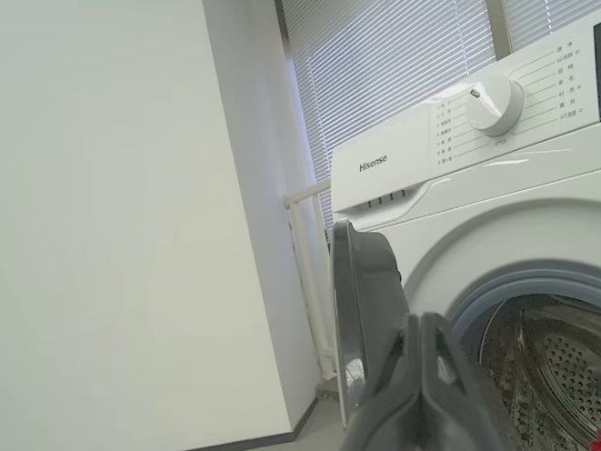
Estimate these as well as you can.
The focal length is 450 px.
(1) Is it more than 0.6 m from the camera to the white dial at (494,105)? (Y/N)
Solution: N
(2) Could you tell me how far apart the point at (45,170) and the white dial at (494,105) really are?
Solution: 1.64 m
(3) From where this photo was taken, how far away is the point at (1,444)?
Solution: 1.75 m
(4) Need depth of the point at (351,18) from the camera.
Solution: 1.59 m
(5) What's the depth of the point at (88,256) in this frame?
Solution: 1.70 m
